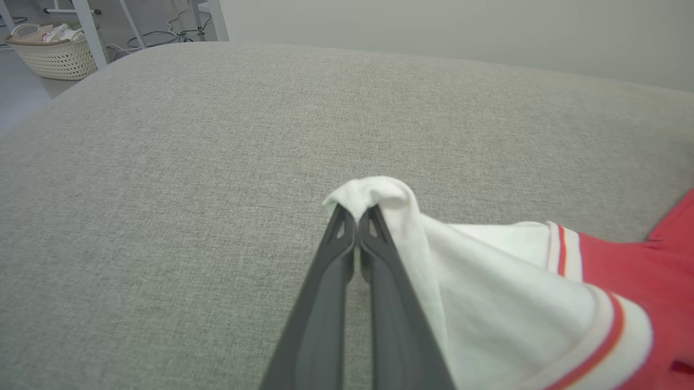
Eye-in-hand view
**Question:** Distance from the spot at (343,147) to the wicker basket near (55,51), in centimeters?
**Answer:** Approx. 132.7 cm.

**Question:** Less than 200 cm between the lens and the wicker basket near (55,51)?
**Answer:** Yes.

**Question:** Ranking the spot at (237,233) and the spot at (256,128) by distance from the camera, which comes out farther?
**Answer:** The spot at (256,128).

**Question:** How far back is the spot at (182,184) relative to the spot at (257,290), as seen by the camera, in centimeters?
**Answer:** Approx. 4.0 cm.

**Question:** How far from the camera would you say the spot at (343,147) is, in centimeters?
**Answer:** Approx. 20.0 cm.

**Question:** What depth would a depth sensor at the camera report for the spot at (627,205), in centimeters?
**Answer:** Approx. 17.3 cm.

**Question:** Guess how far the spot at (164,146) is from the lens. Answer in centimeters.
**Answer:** Approx. 19.7 cm.

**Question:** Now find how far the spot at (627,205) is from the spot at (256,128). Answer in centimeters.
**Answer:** Approx. 27.7 cm.

